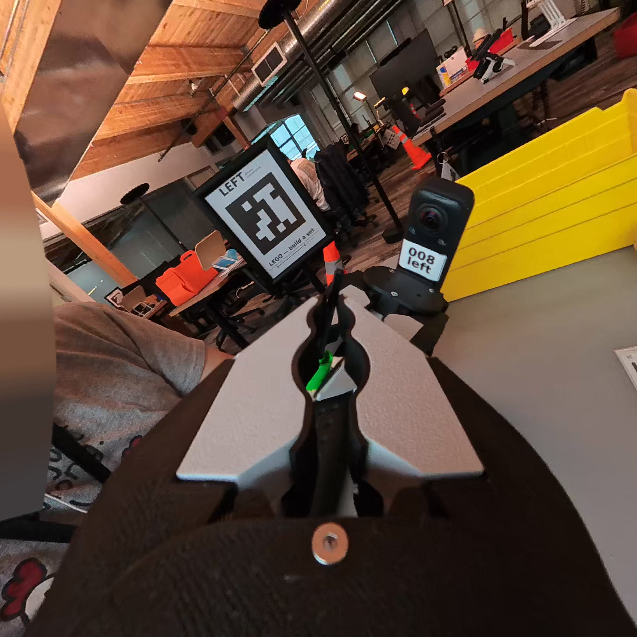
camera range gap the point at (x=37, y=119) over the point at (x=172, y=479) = 11 ft.
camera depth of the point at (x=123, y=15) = 9 ft.
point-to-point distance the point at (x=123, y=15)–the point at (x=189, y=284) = 7 ft.
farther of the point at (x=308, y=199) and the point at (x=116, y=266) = The point at (x=116, y=266).
